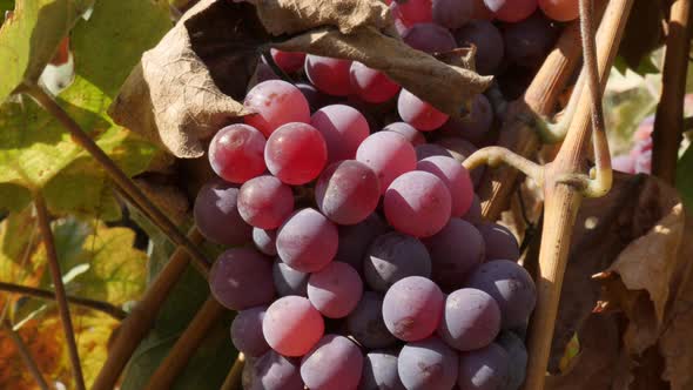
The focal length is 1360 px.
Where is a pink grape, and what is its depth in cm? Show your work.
Pixel: (417, 203)
Endpoints: (385, 194), (449, 214)
Apparent span = sqrt((449 - 385)**2 + (214 - 194)**2) = 67 px
Actual span ~ 1.6 cm
Distance = focal length * actual span / apparent span = 1360 * 1.6 / 67 = 32.5 cm
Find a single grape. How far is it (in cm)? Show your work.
Pixel: (455, 253)
Endpoints: (443, 288), (465, 221)
Apparent span = sqrt((465 - 443)**2 + (288 - 221)**2) = 71 px
Actual span ~ 1.8 cm
Distance = focal length * actual span / apparent span = 1360 * 1.8 / 71 = 34.5 cm
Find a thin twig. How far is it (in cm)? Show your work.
Pixel: (116, 174)
Endpoints: (29, 87), (208, 268)
Apparent span = sqrt((208 - 29)**2 + (268 - 87)**2) = 255 px
Actual span ~ 7.4 cm
Distance = focal length * actual span / apparent span = 1360 * 7.4 / 255 = 39.5 cm
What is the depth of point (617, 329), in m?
0.41
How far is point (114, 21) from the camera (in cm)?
41.2
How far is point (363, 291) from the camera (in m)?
0.34
